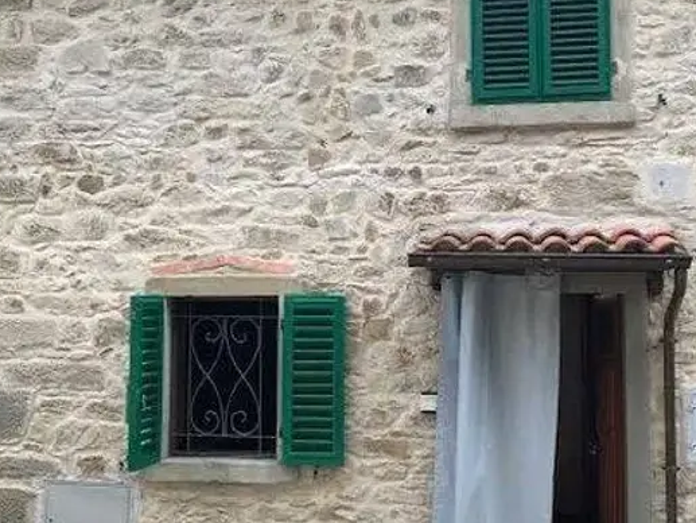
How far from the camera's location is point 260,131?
19.5 ft

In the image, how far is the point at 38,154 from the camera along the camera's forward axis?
6.16m

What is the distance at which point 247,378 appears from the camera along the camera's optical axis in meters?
5.94

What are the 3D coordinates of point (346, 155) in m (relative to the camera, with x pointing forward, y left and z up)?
(5.86, 0.01, 0.63)

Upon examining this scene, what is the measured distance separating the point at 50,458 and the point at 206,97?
240 centimetres

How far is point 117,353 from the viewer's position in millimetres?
5968

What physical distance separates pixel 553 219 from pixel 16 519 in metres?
3.70

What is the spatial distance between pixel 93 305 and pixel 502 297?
2493 millimetres

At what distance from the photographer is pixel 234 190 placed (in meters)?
5.94

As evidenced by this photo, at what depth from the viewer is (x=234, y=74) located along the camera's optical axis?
19.7 feet

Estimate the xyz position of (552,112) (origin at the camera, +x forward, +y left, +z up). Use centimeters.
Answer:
(565, -118, 86)

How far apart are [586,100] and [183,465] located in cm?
317

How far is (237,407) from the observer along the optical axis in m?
5.99

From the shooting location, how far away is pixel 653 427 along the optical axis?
544 cm

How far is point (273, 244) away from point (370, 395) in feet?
3.49

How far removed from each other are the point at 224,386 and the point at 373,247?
1.26 metres

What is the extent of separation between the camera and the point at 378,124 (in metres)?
5.85

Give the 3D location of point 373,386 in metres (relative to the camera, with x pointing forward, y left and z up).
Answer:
(5.73, -0.15, -0.73)
